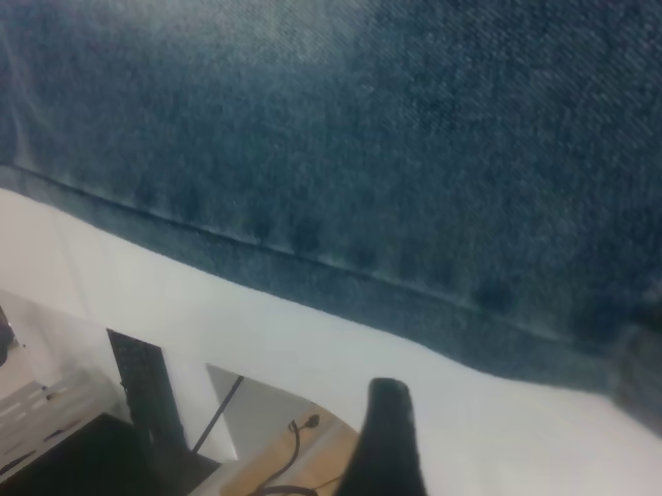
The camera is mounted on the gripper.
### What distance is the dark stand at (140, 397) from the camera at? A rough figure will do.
1.14 m

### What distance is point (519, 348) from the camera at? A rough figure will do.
0.14 m

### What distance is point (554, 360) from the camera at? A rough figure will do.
0.14 m

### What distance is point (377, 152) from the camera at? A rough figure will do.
0.15 m

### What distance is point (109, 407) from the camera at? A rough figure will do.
1.28 m

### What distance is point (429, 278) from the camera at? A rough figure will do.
0.15 m

